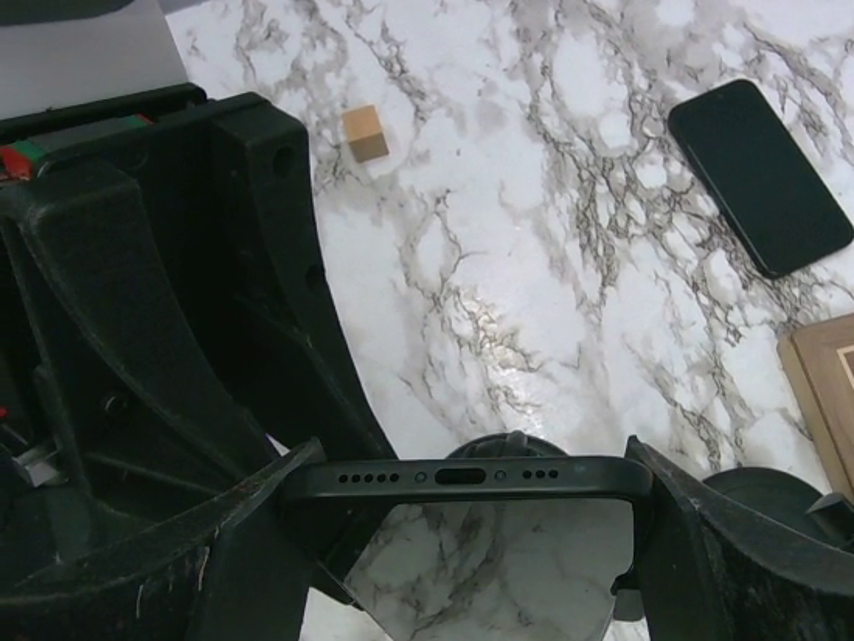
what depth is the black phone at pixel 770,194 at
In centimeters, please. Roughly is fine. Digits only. 42
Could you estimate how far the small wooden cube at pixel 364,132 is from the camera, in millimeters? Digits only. 423
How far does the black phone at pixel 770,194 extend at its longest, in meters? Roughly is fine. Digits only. 0.15
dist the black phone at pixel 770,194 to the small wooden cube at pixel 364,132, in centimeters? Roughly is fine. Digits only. 28
